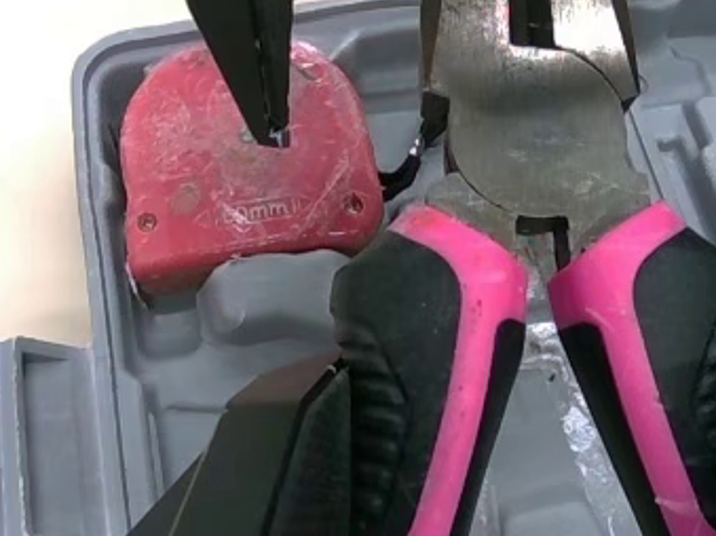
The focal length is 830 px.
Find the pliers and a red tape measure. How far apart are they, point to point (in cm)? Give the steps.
Pliers: pixel (526, 171), depth ≈ 10.6 cm
Red tape measure: pixel (241, 171), depth ≈ 19.2 cm
Difference across the image ≈ 6.3 cm
Depth difference = 19.2 - 10.6 = 8.6 cm
Distance = √(difference across the image² + depth difference²) = √(6.3² + 8.6²) = 10.7 cm
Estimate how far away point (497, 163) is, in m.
0.11
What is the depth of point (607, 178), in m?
0.10
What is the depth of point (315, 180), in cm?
19.4
